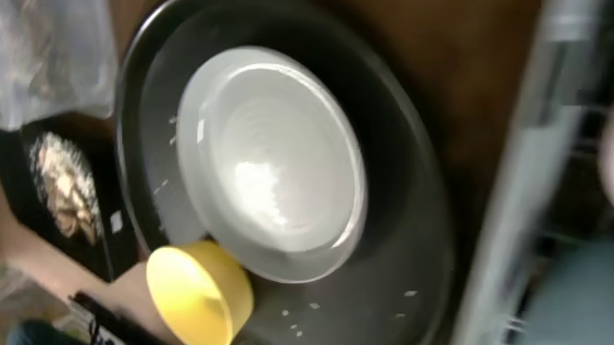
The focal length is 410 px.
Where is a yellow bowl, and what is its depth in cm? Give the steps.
Position in the image: (195, 320)
Opposite edges: (156, 249), (237, 330)
Apparent span = √((237 − 156)² + (330 − 249)²) = 115 px
Real span ≈ 11.3 cm
Distance = focal length × real span / apparent span = 410 × 11.3 / 115 = 40.3 cm
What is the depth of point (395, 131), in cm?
26.1
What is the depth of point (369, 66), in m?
0.238
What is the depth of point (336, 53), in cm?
26.3
